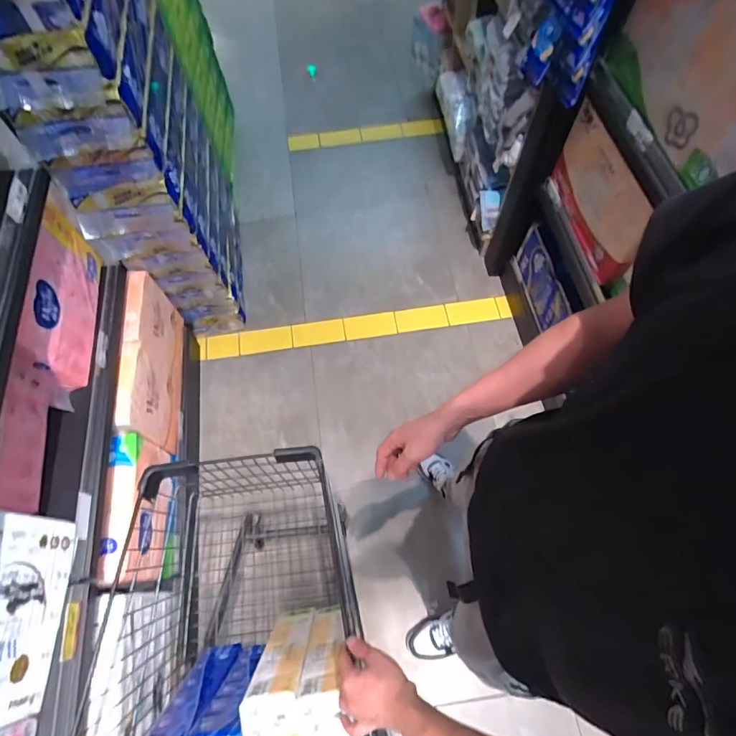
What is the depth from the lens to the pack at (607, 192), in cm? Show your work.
Edge pixels: (585, 99), (602, 285)
Real span across the line of sight ≈ 48.9 cm
Span in pixels = sqrt((602 - 585)^2 + (285 - 99)^2) = 187 px
Focal length ≈ 440 px
Distance = focal length * real span / span in pixels = 440 * 48.9 / 187 = 115.1 cm
